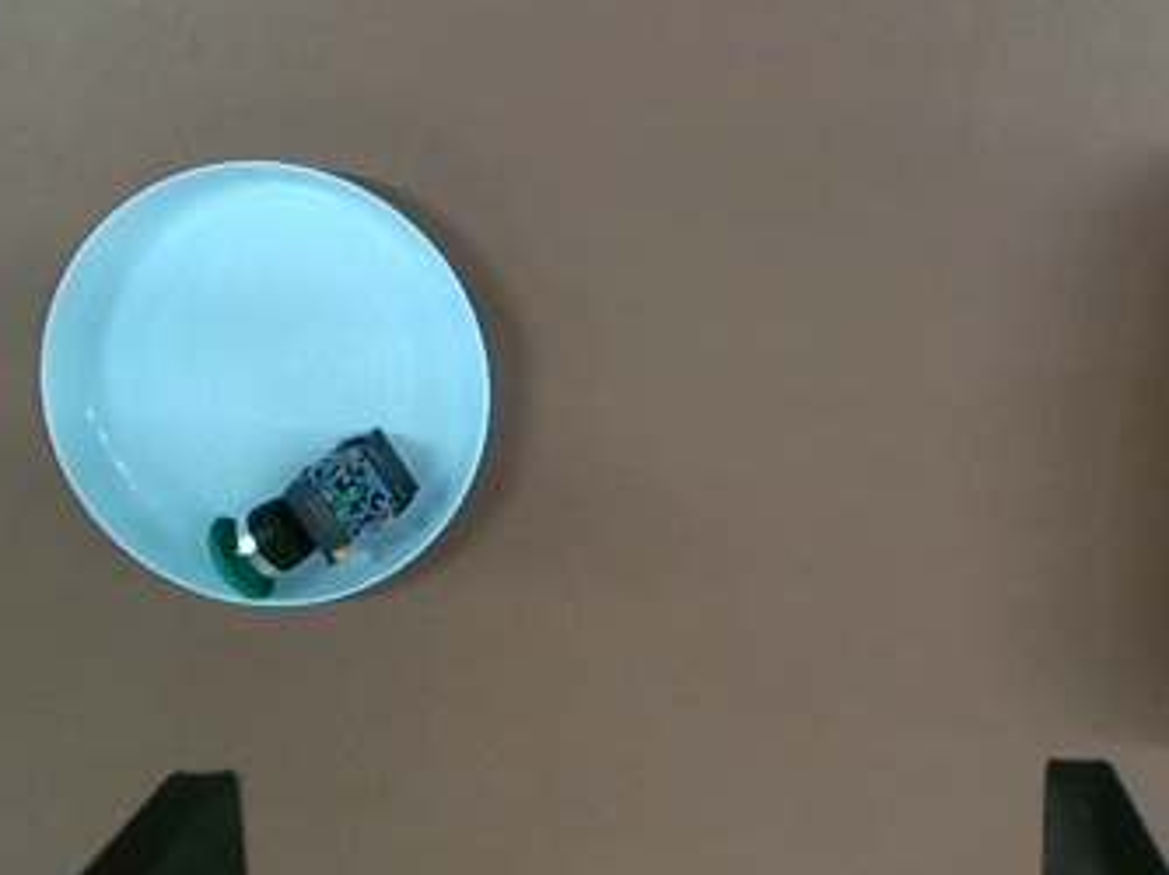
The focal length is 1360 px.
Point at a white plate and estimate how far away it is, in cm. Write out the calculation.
Position in the image: (257, 316)
Opposite edges: (43, 385), (488, 385)
Apparent span = 488 − 43 = 445 px
Real span ≈ 18.6 cm
Depth = focal length × real span ÷ apparent span = 1360 × 18.6 ÷ 445 = 56.8 cm
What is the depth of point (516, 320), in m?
0.562
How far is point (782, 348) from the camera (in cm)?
56.0
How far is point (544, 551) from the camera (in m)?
0.575
